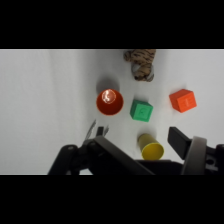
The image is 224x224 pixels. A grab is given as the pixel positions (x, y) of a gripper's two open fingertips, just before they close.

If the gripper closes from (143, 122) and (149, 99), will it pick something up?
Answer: Yes

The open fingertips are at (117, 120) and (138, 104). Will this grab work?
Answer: No

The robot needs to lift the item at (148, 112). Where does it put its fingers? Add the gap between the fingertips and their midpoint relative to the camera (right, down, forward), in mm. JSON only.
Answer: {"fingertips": [[133, 120], [147, 99]], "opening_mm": 88, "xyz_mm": [98, -11, 426]}

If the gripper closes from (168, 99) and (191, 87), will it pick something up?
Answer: Yes

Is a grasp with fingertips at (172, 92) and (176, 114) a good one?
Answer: Yes

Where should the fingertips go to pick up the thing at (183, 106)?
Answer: [[174, 111], [189, 88]]

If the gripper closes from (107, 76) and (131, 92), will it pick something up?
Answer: No

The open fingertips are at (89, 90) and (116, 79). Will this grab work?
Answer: No

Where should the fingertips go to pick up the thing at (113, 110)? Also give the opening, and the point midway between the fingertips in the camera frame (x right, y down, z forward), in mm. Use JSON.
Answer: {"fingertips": [[93, 99], [119, 88]], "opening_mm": 90, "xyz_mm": [-18, -61, 382]}

